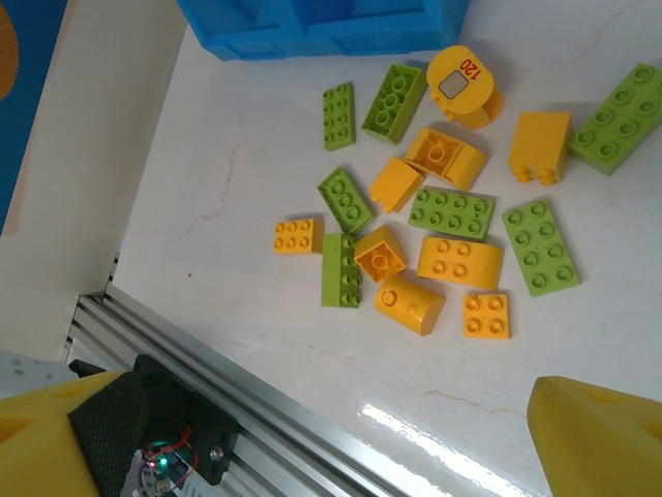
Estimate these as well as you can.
Q1. Between the spot at pixel (x=30, y=84) and the spot at pixel (x=635, y=75), which is further from where the shot was taken?
A1. the spot at pixel (x=30, y=84)

Q2. the depth at the spot at pixel (x=336, y=99)? A rough figure will do.
A2. 410 mm

Q3. Please compare the spot at pixel (x=538, y=399) and the spot at pixel (x=643, y=297) and say which is nearer to the camera.
A3. the spot at pixel (x=538, y=399)

Q4. At what distance from the camera does the spot at pixel (x=567, y=455) appear? A rough figure will do.
A4. 79 mm

Q5. Give me the range from the camera to the spot at pixel (x=335, y=414). A rough figure will do.
A5. 363 mm

